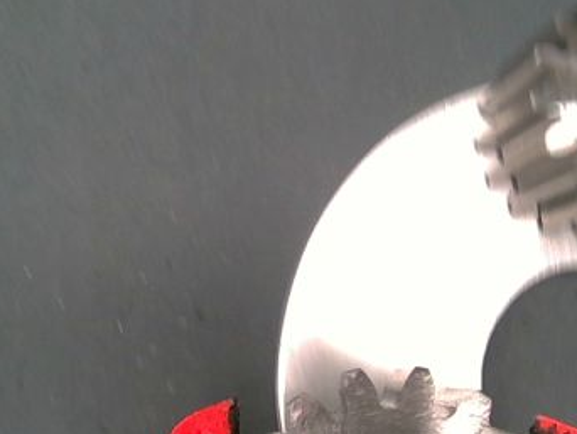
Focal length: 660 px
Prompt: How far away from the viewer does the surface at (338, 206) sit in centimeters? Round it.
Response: Approximately 14 cm.

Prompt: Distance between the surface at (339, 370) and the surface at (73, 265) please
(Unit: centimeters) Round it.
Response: Close to 6 cm.

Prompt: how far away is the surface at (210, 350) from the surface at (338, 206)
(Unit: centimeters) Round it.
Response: 4 cm

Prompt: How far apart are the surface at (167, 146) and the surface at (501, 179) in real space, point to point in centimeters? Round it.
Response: About 7 cm apart.

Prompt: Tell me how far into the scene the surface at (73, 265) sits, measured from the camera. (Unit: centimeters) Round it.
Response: 14 cm, roughly.

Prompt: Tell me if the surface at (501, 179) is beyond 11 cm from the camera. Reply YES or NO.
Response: YES

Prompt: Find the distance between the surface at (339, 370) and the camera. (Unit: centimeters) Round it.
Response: Roughly 14 cm from the viewpoint.

